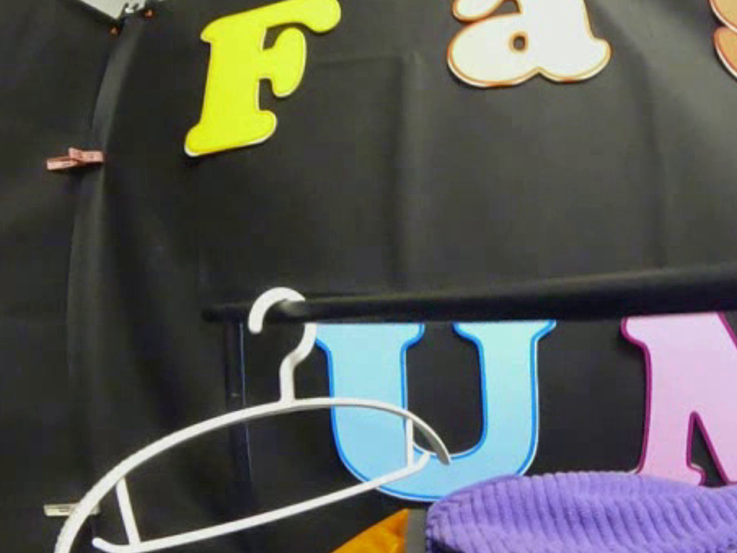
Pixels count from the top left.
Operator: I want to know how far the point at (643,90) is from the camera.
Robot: 58.6 cm
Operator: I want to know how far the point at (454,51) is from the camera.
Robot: 69.5 cm
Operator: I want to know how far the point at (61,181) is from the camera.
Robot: 86.7 cm
